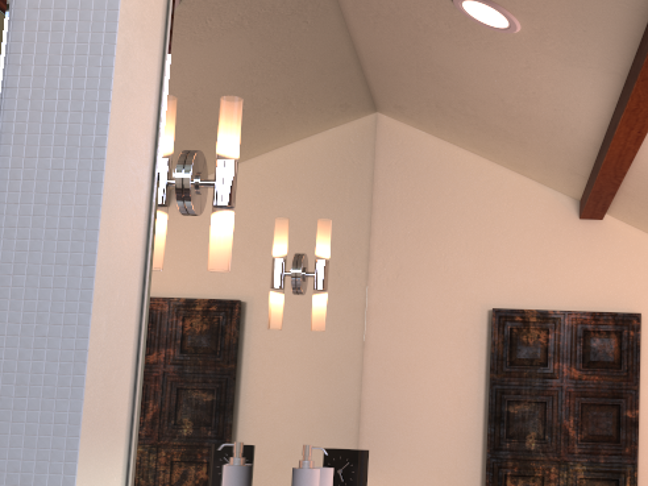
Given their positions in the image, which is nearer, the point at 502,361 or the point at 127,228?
the point at 127,228

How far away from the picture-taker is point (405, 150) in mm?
5303

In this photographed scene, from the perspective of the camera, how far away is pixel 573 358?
16.2 feet

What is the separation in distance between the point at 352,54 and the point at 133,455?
275 cm

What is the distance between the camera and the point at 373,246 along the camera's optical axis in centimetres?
523

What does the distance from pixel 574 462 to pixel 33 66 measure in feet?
11.9

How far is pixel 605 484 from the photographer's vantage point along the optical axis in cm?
484

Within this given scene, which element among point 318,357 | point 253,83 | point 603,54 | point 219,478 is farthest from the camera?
point 318,357

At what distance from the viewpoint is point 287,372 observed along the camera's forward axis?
3.28 meters

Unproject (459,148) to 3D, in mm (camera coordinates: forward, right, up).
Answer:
(5267, 612, 428)

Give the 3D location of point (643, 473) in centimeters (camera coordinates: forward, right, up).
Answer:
(488, 137, -99)

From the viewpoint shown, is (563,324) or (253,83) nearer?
(253,83)

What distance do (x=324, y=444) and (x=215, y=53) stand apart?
2008mm

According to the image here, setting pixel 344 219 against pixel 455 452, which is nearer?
pixel 344 219

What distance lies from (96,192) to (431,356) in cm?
347

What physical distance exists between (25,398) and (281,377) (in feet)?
4.91

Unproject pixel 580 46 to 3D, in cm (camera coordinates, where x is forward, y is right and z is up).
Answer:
(333, 74, 56)

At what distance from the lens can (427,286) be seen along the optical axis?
5160 mm

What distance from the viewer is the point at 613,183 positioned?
4375 mm

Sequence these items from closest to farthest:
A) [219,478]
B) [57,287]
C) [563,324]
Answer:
[57,287] → [219,478] → [563,324]

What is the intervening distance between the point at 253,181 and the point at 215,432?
618 mm

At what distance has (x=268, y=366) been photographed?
118 inches

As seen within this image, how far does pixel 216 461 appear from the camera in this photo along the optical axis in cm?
248
